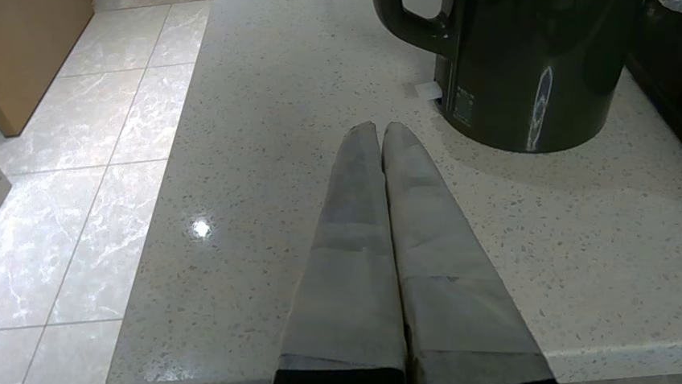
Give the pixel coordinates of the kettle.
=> (532, 9)
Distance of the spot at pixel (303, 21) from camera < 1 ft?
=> no
